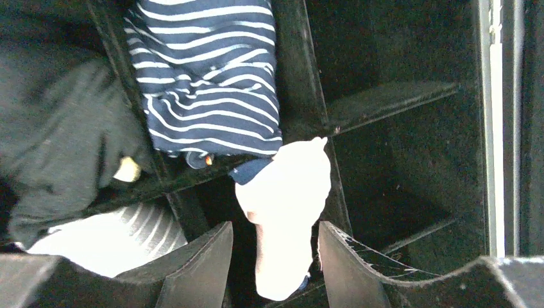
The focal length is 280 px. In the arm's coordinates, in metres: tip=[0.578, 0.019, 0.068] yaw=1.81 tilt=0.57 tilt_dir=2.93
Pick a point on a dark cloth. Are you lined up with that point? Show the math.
Dark cloth: at (70, 128)
Where the gripper would land: (272, 226)
Gap right in the image ~ -0.083 m
Gap up in the image ~ 0.054 m
Image right, in the arm's axes = (cos(yaw), sin(yaw)) = (cos(1.81), sin(1.81)) = (-0.237, 0.972)
Image up, in the arm's axes = (-sin(yaw), cos(yaw)) = (-0.972, -0.237)
Move = gap right * image right + gap up * image up = -0.083 * (-0.237, 0.972) + 0.054 * (-0.972, -0.237) = (-0.033, -0.093) m
Target = tip + move = (0.578, 0.019) + (-0.033, -0.093) = (0.545, -0.074) m
Distance to move = sqrt((-0.033)**2 + (-0.093)**2) = 0.099 m
Lined up (within 0.02 m)? 0.099 >= 0.02, so no
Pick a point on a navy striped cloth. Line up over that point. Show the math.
Navy striped cloth: at (201, 41)
Where the gripper would land: (272, 226)
Gap right in the image ~ -0.031 m
Gap up in the image ~ 0.089 m
Image right, in the arm's axes = (cos(yaw), sin(yaw)) = (cos(1.81), sin(1.81)) = (-0.237, 0.972)
Image up, in the arm's axes = (-sin(yaw), cos(yaw)) = (-0.972, -0.237)
Move = gap right * image right + gap up * image up = -0.031 * (-0.237, 0.972) + 0.089 * (-0.972, -0.237) = (-0.079, -0.051) m
Target = tip + move = (0.578, 0.019) + (-0.079, -0.051) = (0.499, -0.032) m
Distance to move = sqrt((-0.079)**2 + (-0.051)**2) = 0.094 m
Lined up before moving (within 0.02 m)? 0.094 >= 0.02, so no
